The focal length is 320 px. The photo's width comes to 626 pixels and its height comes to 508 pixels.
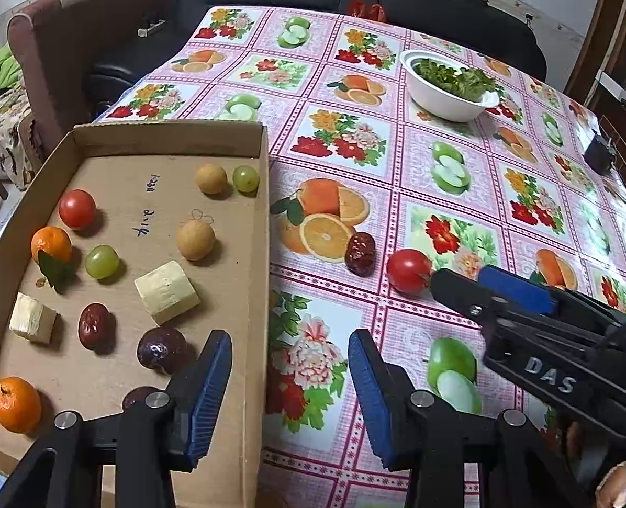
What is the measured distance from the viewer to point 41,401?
0.136m

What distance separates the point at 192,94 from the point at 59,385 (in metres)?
0.359

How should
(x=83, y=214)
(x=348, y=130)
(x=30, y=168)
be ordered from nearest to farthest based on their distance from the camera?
(x=83, y=214)
(x=348, y=130)
(x=30, y=168)

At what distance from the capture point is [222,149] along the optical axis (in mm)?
286

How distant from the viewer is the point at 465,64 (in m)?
0.457

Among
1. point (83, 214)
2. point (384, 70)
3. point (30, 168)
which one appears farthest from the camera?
point (30, 168)

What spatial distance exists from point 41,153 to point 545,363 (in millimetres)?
1730

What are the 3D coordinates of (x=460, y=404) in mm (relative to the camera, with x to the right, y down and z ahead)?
(102, 101, 185)

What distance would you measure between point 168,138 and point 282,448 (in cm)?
27.5

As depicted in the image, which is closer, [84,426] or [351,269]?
[84,426]

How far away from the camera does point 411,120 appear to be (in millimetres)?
371

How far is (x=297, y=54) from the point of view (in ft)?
1.429

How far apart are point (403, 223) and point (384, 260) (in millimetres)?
46

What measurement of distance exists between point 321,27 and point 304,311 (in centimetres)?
48.2

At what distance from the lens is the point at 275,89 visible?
37.8 cm

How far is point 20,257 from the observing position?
0.180 meters

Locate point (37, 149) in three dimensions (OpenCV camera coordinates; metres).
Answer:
(-1.256, -0.490, 1.022)

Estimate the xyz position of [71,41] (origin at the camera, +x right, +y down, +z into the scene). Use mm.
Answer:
(-925, -845, 786)

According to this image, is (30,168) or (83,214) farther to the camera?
(30,168)

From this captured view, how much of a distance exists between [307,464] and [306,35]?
56.1 centimetres

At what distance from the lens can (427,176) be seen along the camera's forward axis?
0.314 m

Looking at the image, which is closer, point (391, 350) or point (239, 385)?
point (239, 385)

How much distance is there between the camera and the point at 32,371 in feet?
0.476
